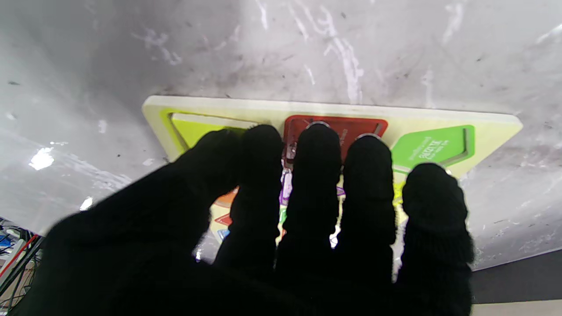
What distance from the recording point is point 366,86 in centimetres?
10.3

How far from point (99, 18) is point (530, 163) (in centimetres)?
25.1

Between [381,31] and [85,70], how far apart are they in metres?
0.114

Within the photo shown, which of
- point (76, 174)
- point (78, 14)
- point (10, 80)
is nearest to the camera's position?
point (78, 14)

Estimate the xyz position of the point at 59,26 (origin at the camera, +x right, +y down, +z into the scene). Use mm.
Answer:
(-77, -44, 80)

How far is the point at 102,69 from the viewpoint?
9.4 cm

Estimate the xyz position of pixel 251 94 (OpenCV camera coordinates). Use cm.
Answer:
(-1.4, -2.7, 10.6)

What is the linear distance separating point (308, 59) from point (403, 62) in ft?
0.122

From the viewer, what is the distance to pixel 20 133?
0.127m

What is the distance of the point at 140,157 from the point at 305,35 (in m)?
0.120

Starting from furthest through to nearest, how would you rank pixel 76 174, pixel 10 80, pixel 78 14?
1. pixel 76 174
2. pixel 10 80
3. pixel 78 14

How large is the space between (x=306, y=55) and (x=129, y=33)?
0.063 metres

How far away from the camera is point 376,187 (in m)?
0.095

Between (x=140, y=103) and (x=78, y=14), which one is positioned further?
(x=140, y=103)

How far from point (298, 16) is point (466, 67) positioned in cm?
7.2

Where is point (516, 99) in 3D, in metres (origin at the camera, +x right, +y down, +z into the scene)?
(0.110, -0.026, 0.111)

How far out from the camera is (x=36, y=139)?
5.15 inches

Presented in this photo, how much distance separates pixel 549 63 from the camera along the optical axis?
0.313 feet

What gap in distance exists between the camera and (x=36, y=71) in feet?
0.310

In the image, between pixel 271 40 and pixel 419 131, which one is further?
pixel 419 131

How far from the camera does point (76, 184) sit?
0.568ft

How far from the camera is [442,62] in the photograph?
0.308 ft
